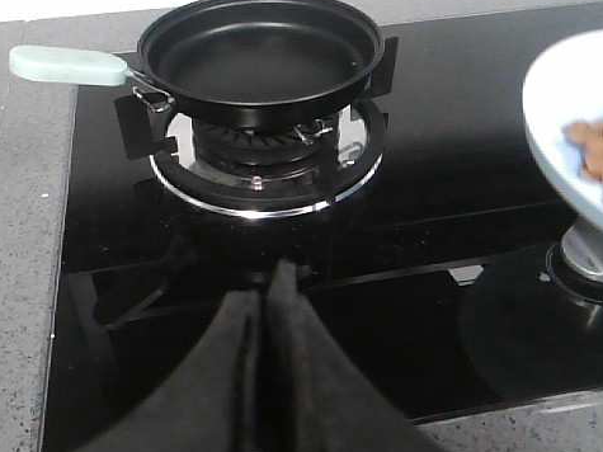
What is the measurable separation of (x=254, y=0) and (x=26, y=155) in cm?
21.1

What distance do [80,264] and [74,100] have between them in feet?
0.66

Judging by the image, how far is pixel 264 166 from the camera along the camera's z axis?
1.377 ft

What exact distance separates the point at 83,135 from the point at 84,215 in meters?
0.10

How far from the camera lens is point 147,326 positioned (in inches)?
13.67

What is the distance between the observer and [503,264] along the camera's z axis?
384 mm

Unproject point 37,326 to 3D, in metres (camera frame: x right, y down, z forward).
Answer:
(-0.150, 0.057, 0.352)

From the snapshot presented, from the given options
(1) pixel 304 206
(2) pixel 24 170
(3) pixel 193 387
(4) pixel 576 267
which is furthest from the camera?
(2) pixel 24 170

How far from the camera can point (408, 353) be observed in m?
0.34

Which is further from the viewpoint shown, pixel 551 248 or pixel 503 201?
pixel 503 201

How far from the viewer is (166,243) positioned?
39.4 cm

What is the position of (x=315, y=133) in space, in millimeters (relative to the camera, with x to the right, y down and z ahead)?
(9, -57, 384)

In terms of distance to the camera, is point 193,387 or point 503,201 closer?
point 193,387

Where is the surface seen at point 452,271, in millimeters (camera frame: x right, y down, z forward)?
(90, 27, 380)

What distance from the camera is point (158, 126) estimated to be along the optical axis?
43.0cm

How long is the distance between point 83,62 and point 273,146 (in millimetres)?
132

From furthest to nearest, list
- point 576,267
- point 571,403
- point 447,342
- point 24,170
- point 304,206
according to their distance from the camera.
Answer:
point 24,170
point 304,206
point 576,267
point 447,342
point 571,403

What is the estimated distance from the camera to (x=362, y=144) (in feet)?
1.50

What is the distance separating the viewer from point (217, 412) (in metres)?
0.08

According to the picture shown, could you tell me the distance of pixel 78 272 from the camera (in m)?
0.38

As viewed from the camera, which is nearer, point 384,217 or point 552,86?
point 552,86

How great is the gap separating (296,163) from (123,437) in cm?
36.0

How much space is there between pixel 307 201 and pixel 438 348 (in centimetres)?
12.7
